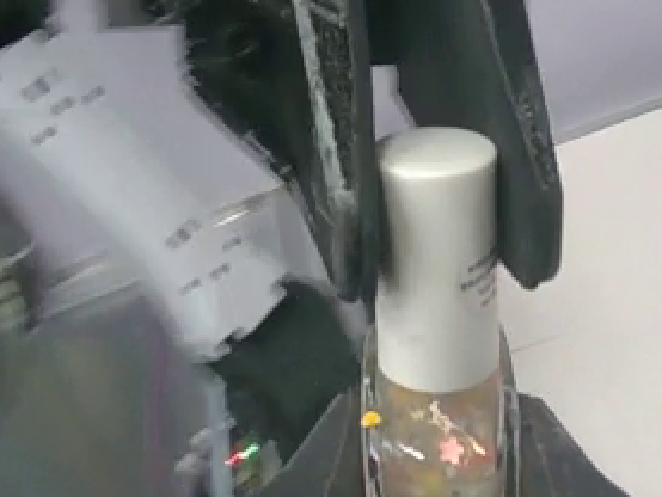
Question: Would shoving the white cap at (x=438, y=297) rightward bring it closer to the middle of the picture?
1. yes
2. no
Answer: 2. no

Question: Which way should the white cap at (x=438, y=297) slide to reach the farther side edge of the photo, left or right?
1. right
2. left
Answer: 2. left

